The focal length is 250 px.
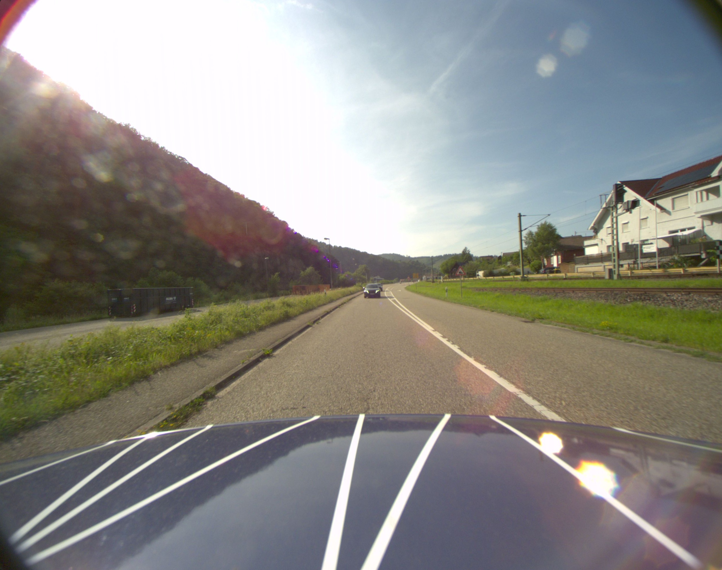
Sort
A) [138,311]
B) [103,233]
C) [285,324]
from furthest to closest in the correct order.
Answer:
[103,233], [138,311], [285,324]

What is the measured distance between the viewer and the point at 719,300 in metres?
8.26

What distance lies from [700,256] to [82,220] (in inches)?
4750

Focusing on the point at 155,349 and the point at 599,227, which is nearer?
the point at 155,349

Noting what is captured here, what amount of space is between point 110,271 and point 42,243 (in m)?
21.5

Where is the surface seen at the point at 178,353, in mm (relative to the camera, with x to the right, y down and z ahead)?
(-4003, 1425, 5525)

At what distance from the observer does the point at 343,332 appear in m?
9.06

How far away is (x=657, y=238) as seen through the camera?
29.1 metres

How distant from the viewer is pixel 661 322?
8.07 meters

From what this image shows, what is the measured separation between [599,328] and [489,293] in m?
13.6

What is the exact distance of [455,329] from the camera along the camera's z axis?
8.95 metres

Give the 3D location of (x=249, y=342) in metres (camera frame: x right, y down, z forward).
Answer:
(-3.26, 1.59, 7.36)

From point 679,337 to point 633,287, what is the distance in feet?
37.1

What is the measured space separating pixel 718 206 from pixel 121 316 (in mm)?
55449

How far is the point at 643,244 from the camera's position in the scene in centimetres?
3051

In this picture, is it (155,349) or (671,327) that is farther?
(671,327)

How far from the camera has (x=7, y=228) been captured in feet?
165

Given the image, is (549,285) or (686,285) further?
(549,285)

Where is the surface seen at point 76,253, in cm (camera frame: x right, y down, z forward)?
(-6389, -762, 5660)

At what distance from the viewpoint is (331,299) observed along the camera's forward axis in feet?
74.4

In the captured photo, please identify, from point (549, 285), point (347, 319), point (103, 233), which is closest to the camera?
point (347, 319)

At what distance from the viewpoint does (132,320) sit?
21.2 m

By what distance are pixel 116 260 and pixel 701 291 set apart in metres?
110
